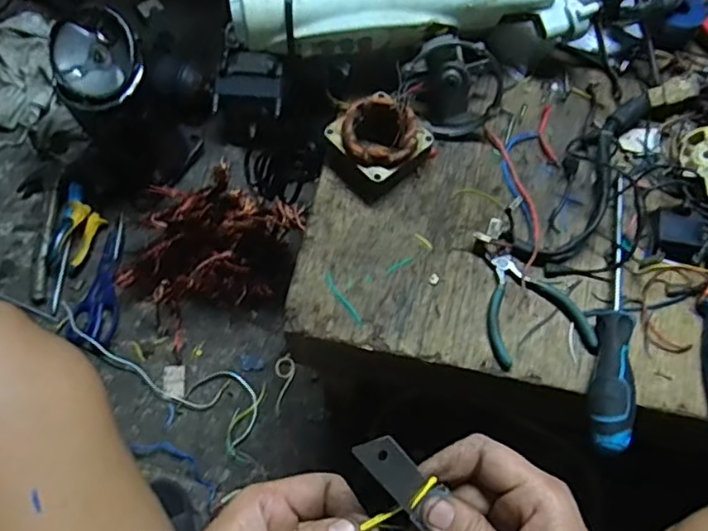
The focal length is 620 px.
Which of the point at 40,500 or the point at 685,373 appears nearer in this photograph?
the point at 40,500

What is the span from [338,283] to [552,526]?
302mm

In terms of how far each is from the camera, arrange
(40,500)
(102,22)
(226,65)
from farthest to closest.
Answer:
(226,65) > (102,22) > (40,500)

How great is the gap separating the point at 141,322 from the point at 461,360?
533 millimetres

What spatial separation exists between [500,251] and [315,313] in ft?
0.567

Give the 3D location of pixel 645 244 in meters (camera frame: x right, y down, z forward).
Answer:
(0.260, -0.018, 0.555)

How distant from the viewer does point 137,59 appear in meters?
0.775

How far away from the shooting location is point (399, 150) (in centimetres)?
55.3

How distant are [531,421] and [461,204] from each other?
1.031 feet

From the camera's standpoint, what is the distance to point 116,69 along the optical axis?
0.798 m

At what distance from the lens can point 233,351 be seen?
852 millimetres

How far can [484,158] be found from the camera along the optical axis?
0.599 meters

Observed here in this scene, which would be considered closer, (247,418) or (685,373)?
(685,373)

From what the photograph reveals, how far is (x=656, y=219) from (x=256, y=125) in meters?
0.601

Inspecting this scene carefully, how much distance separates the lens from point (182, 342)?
85.2 centimetres

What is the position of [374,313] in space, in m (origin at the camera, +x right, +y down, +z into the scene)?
(0.017, 0.042, 0.530)

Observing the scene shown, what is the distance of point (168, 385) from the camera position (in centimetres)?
82.7

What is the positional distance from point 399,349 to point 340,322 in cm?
5.5

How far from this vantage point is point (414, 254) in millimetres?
555

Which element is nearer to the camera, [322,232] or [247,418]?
[322,232]

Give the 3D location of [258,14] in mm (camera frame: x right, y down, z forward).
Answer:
(-83, -216, 542)

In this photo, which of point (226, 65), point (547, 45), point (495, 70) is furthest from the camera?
point (226, 65)

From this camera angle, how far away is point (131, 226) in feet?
2.987
